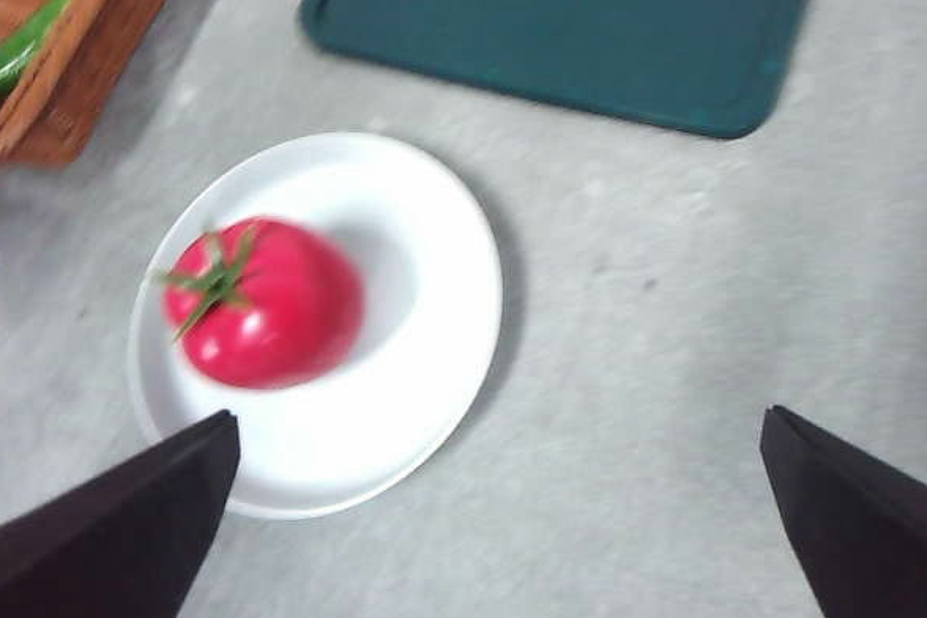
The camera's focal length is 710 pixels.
(1) Suppose the tomato at (264, 298) gets carried past the green pepper at (5, 62) to its far side. Would it go left or right across the image?
[1] left [2] right
Solution: [1] left
(2) If the arm picks up the green pepper at (5, 62) and sets it down on the tomato at (264, 298), is its sideways motion in the image rightward?
[1] no [2] yes
Solution: [2] yes
